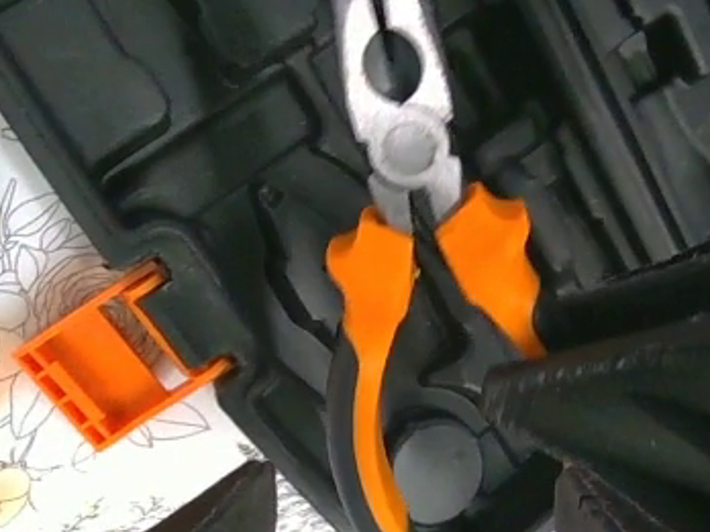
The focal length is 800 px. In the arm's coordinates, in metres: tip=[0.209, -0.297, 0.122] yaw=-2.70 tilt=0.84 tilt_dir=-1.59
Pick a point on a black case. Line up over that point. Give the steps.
Black case: at (682, 54)
Going straight down, the gripper lands at: (347, 445)
Gap right in the image: about 0.145 m
Gap up in the image: about 0.113 m
Image right, in the arm's axes = (cos(yaw), sin(yaw)) = (cos(-2.70), sin(-2.70)) = (-0.904, -0.427)
Image up, in the arm's axes = (-sin(yaw), cos(yaw)) = (0.427, -0.904)
Move = gap right * image right + gap up * image up = 0.145 * (-0.904, -0.427) + 0.113 * (0.427, -0.904) = (-0.083, -0.164) m
Goal = tip + move = (0.209, -0.297) + (-0.083, -0.164) = (0.126, -0.461) m
Length of the move = sqrt((-0.083)^2 + (-0.164)^2) = 0.184 m
Lined up before the move (within 0.02 m)? 0.184 >= 0.02, so no
